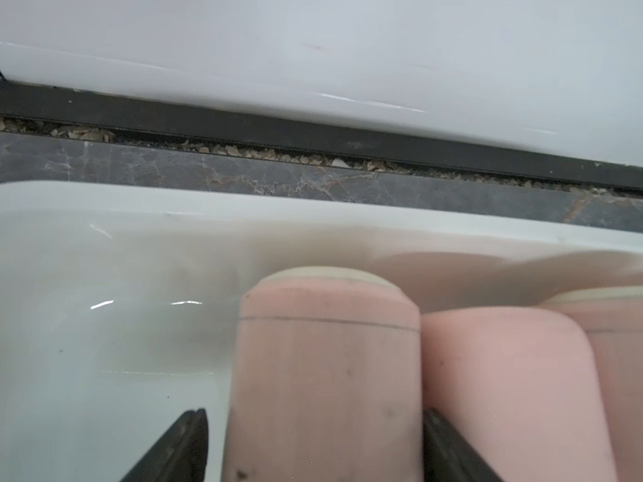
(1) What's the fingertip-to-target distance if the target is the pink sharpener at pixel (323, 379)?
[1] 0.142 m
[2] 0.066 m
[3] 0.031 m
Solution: 3
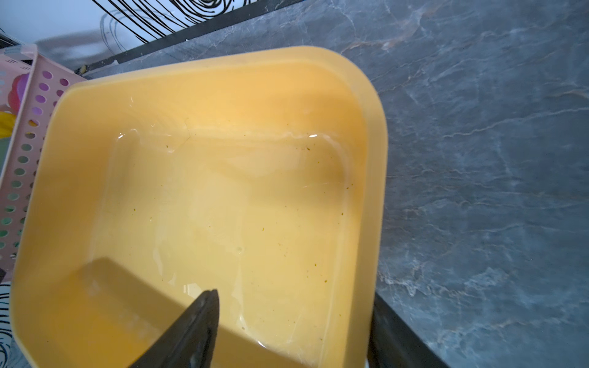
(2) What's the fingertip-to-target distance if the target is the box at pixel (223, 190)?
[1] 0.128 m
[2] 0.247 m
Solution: 1
